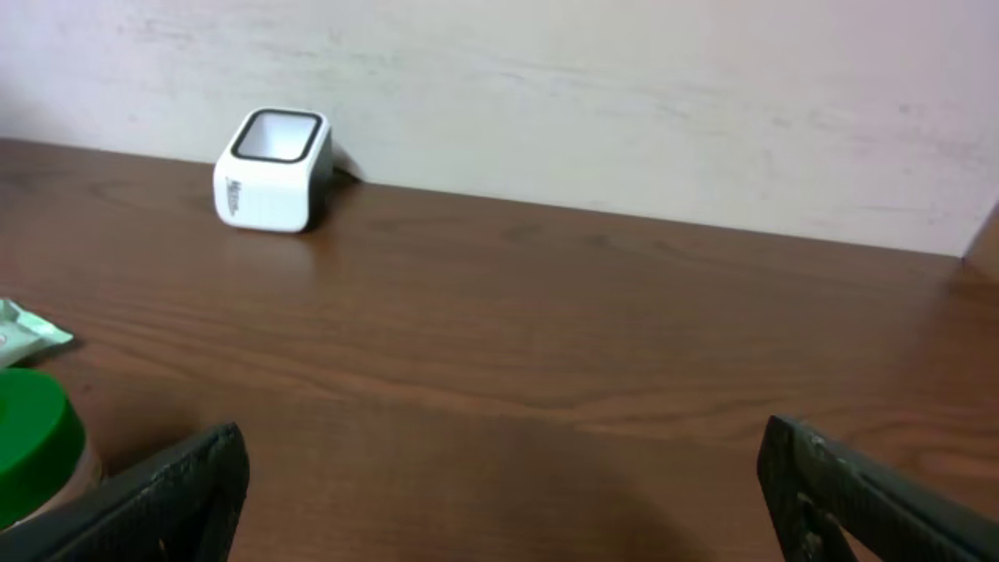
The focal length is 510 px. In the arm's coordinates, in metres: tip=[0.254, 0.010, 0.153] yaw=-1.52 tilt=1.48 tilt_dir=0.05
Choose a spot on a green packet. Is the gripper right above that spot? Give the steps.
Green packet: at (28, 334)
Going straight down, the gripper lands: below the image
Gap right in the image ≈ -0.282 m
Gap up in the image ≈ 0.185 m
Image right, in the arm's axes = (cos(yaw), sin(yaw)) = (cos(-1.52), sin(-1.52)) = (0.051, -0.999)
Image up, in the arm's axes = (-sin(yaw), cos(yaw)) = (0.999, 0.051)
Move = gap right * image right + gap up * image up = -0.282 * (0.051, -0.999) + 0.185 * (0.999, 0.051) = (0.170, 0.291) m
New position = tip + move = (0.254, 0.010) + (0.170, 0.291) = (0.424, 0.301) m
Distance to move = sqrt(0.170^2 + 0.291^2) = 0.337 m
Lined up (within 0.02 m)? 0.337 >= 0.02, so no
